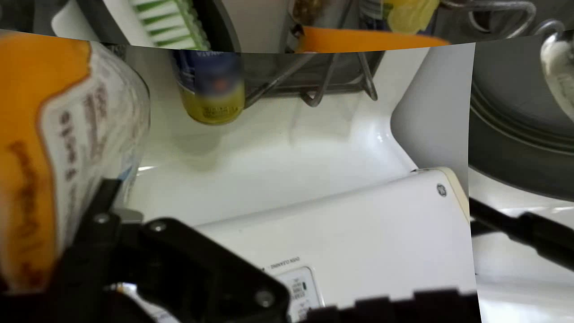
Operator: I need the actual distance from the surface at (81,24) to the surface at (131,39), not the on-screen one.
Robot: The estimated distance from the surface at (131,39) to the surface at (81,24) is 2.8cm.
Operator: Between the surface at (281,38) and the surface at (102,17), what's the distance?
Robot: In the real scene, the surface at (281,38) and the surface at (102,17) are separated by 13.5cm, point to point.
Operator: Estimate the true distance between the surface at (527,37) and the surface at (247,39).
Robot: The real-world distance between the surface at (527,37) and the surface at (247,39) is approximately 27.2cm.
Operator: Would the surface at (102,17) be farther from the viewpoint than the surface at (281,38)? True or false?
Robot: False
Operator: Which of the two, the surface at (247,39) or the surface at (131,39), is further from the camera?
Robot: Between the surface at (131,39) and the surface at (247,39), the one that lies farther from the camera is the surface at (247,39).
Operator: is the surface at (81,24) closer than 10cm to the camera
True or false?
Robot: False
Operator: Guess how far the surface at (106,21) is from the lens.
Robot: The surface at (106,21) is at a depth of 16.0cm.
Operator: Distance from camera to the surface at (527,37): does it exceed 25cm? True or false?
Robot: True
